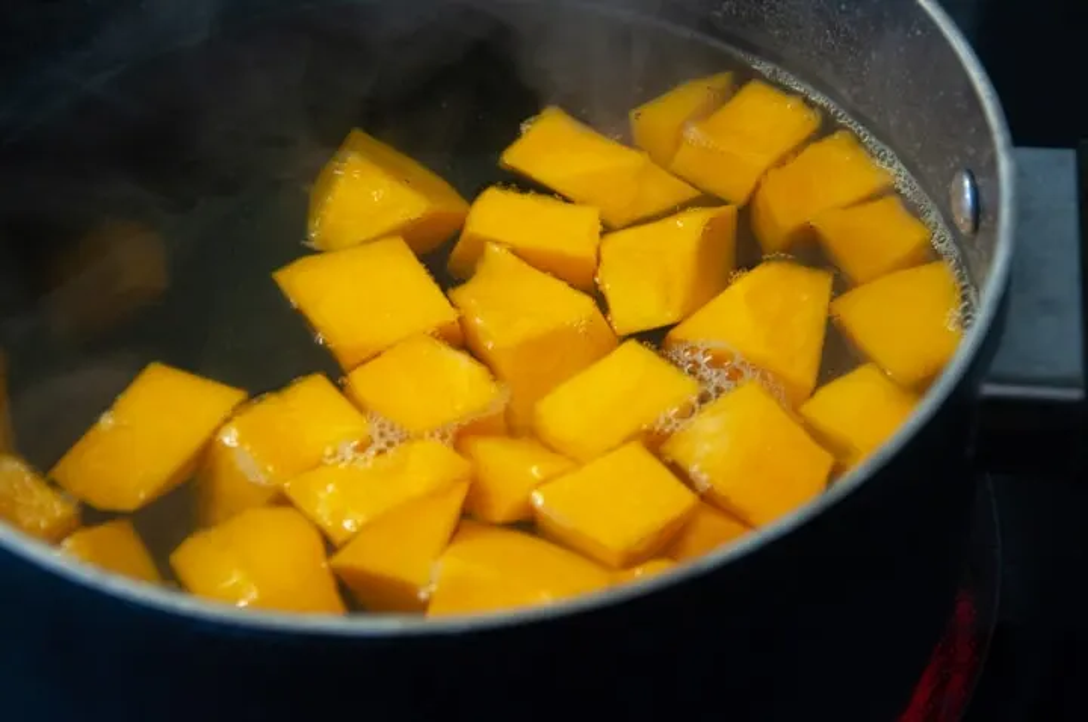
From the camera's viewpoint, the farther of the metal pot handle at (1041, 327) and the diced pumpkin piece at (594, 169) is the diced pumpkin piece.
